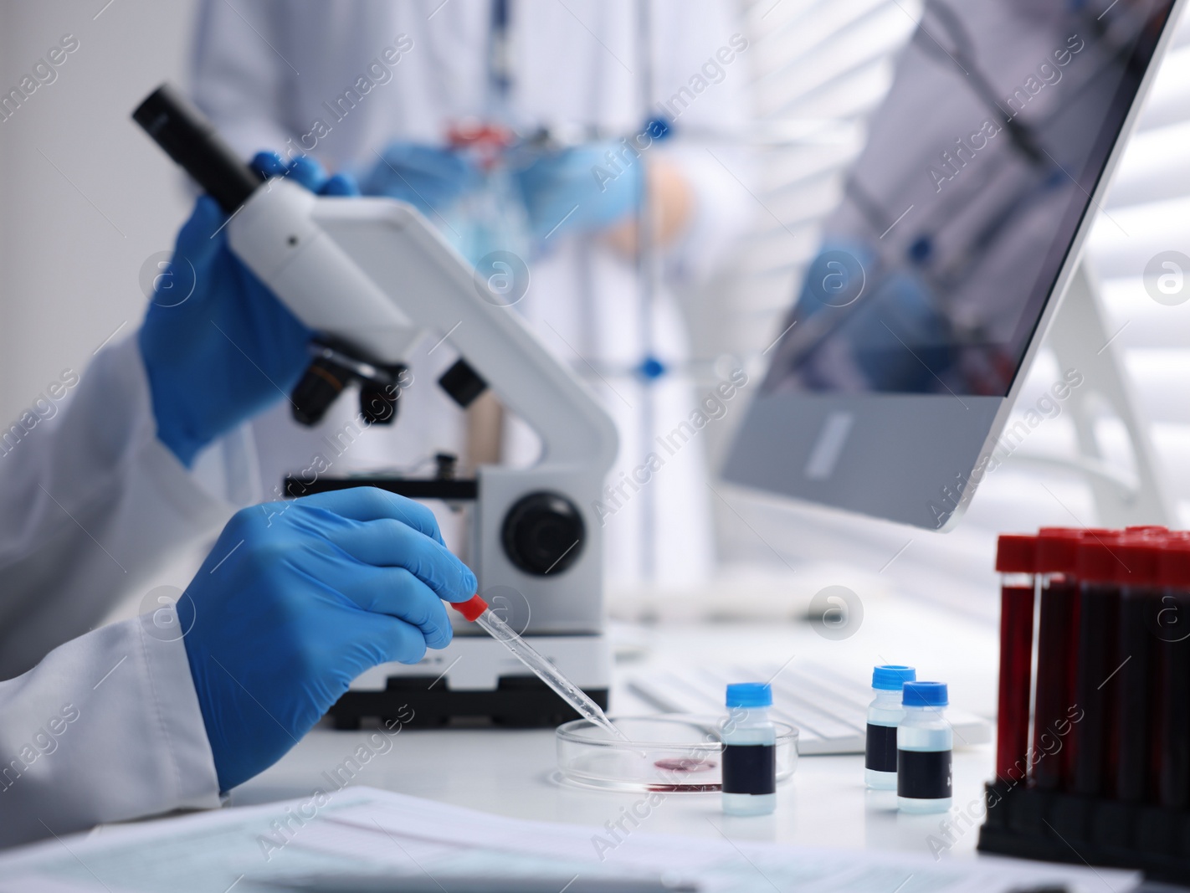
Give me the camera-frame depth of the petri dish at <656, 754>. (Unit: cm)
Depth: 60.4 centimeters.
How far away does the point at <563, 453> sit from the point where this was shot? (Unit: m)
Roughly 0.734 meters.
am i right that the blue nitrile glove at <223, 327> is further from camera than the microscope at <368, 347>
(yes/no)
yes
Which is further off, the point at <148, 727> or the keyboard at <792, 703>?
The keyboard at <792, 703> is farther.
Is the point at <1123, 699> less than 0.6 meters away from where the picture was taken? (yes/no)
yes
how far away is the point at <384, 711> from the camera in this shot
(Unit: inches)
The point at <384, 711> sits about 27.1 inches away.
